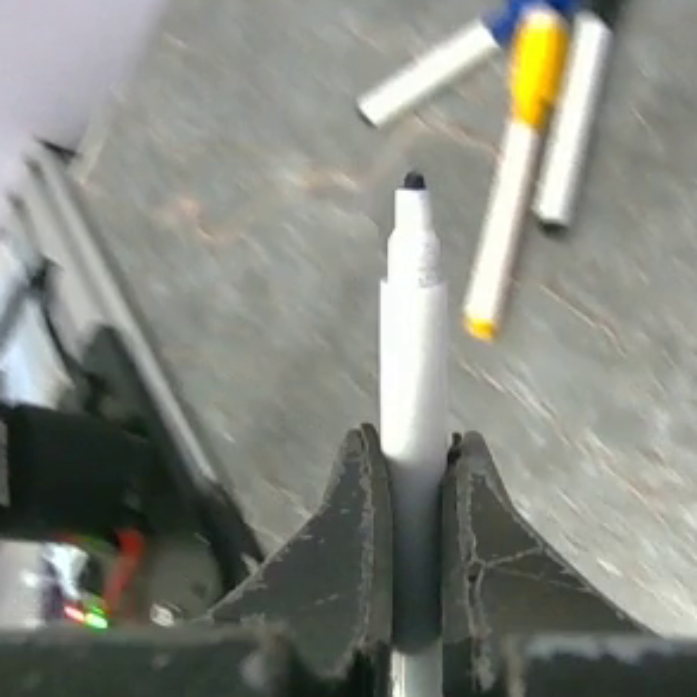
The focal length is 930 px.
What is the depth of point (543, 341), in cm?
29.9
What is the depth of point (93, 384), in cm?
49.4
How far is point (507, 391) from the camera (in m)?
0.305
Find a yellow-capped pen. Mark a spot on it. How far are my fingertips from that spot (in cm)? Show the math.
Where the fingertips would meet: pixel (423, 460), depth ~ 14.9 cm
Yellow-capped pen: pixel (543, 29), depth ~ 31.2 cm
Forward = object depth - fingertip depth = 31.2 - 14.9 = 16.3 cm
Right of the fingertips ~ 3.8 cm
Down from the fingertips ~ -12.6 cm
Straight-line distance = sqrt(forward**2 + right**2 + down**2) = sqrt(16.3**2 + 3.8**2 + (-12.6)**2) = 20.9 cm
